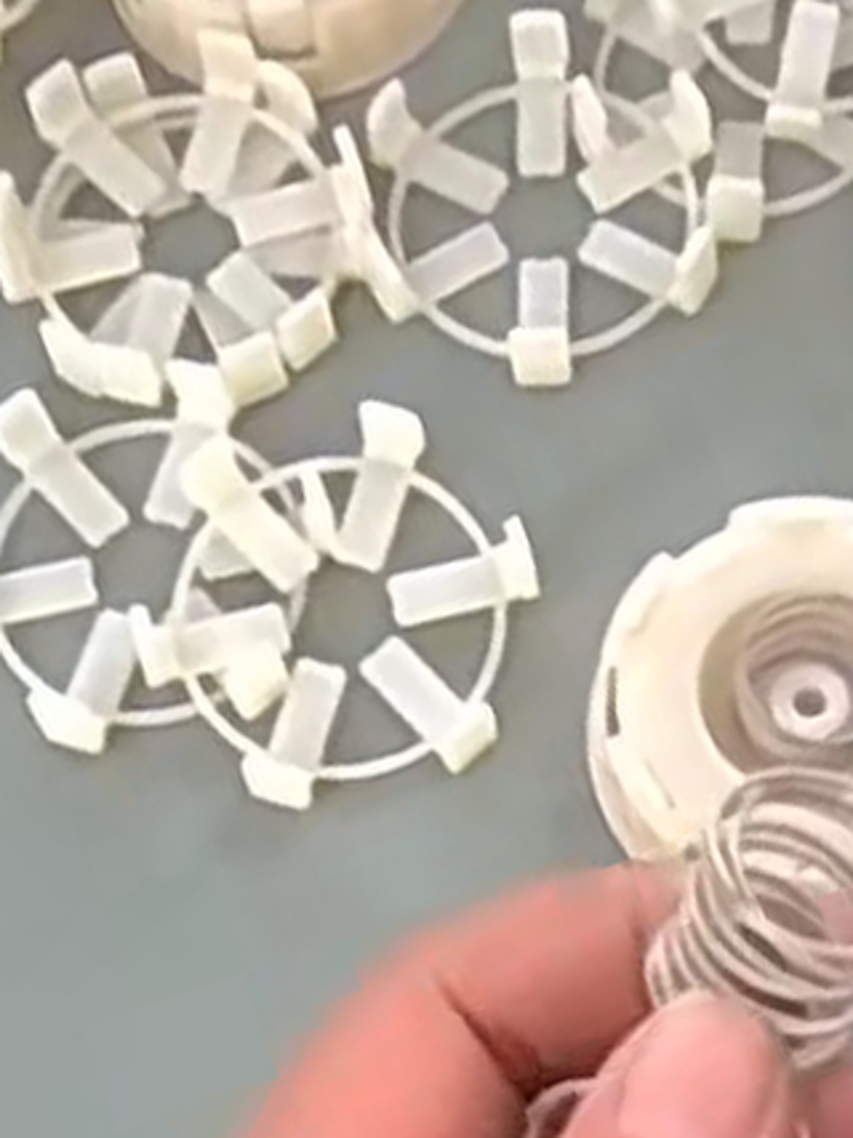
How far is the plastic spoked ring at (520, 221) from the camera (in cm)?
34.0
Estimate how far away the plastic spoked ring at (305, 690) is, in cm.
32.1
